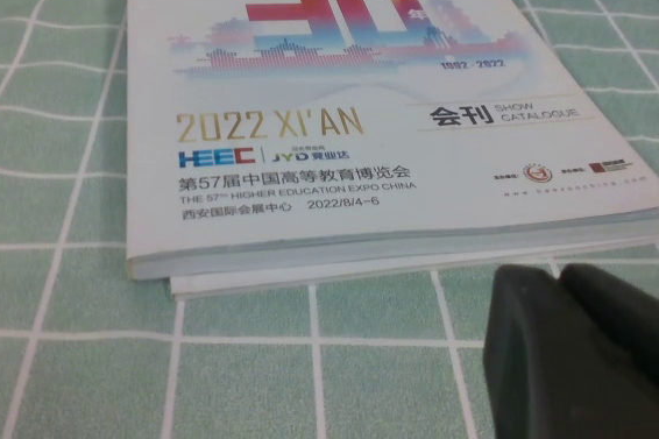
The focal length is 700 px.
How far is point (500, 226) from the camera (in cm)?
27.8
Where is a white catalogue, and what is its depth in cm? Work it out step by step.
Position in the image: (356, 103)
Opposite edges: (128, 106), (586, 94)
Apparent span = sqrt((586 - 128)**2 + (106 - 94)**2) = 458 px
Real span ~ 21.9 cm
Distance = focal length * real span / apparent span = 700 * 21.9 / 458 = 33.5 cm
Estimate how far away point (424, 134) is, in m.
0.317
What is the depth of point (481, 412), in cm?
23.7
